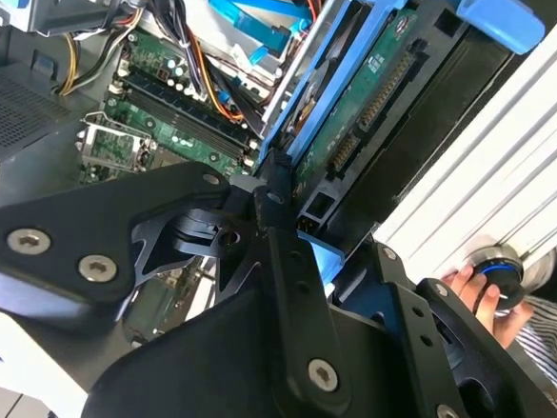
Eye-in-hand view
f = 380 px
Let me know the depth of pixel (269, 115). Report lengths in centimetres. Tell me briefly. Pixel (269, 115) lies at roughly 25.1 cm from the camera.
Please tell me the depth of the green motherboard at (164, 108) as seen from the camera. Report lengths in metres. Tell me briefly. The camera sees the green motherboard at (164, 108) at a depth of 0.372 m.
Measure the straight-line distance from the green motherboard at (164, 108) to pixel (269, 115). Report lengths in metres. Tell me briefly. The actual distance between the green motherboard at (164, 108) and pixel (269, 115) is close to 0.165 m.
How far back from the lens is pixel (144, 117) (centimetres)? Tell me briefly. Pixel (144, 117) sits 40.1 cm from the camera.
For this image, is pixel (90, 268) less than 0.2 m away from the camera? Yes.
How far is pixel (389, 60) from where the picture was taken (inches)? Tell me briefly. Pixel (389, 60) sits 4.1 in from the camera.
